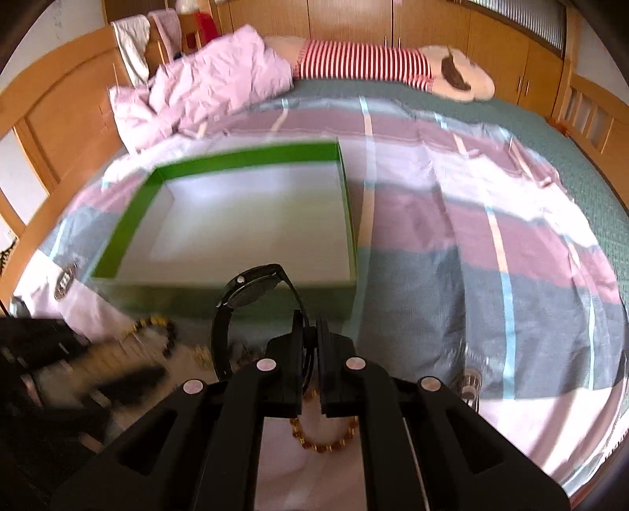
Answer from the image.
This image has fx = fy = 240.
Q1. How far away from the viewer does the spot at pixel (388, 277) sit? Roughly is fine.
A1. Its depth is about 24 centimeters.

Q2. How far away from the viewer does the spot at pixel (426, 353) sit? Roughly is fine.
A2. Its depth is about 19 centimeters.

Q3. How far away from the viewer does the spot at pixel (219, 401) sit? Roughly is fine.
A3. Its depth is about 6 centimeters.

